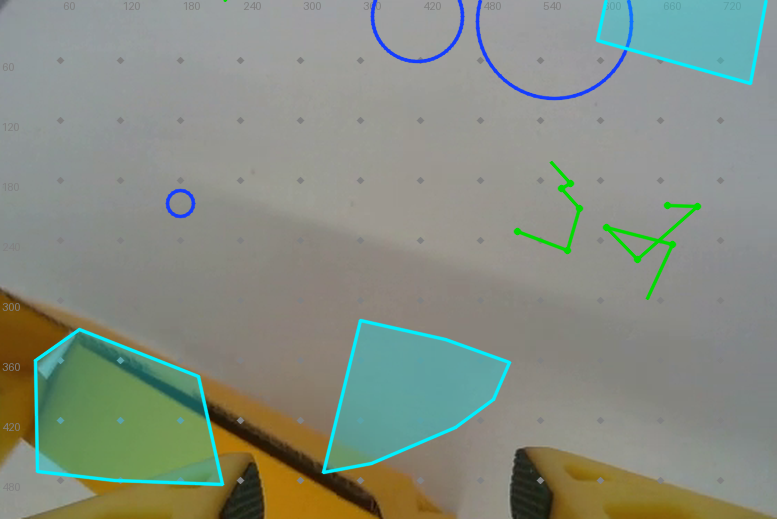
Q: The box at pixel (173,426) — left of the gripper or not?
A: Yes
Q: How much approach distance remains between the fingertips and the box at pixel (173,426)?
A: ~0.08 m
